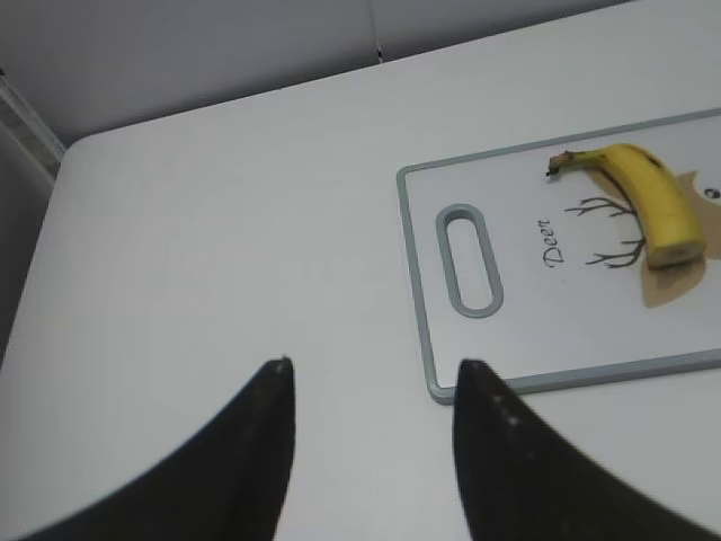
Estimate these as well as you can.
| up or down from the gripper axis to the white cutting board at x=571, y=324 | down |
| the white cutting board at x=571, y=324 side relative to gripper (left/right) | right |
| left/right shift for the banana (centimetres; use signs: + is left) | -21 |
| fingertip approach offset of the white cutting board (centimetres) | 25 |
